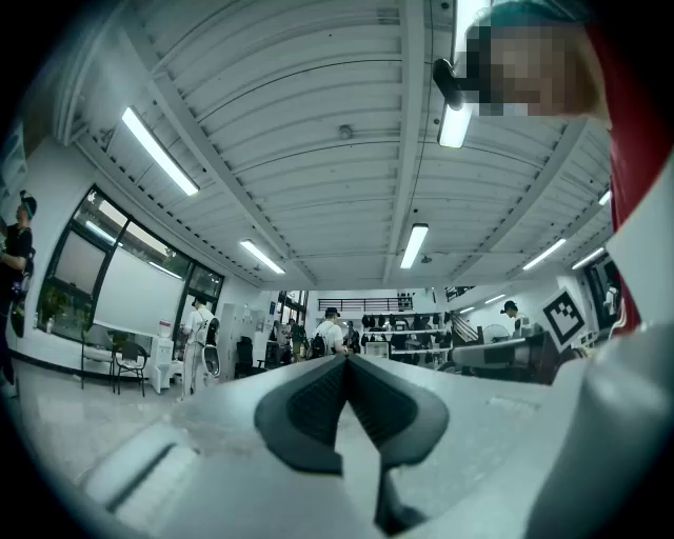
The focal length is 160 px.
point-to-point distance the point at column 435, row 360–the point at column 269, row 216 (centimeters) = 402
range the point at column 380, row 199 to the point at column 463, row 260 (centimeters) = 267
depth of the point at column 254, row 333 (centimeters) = 361
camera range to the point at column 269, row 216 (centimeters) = 215
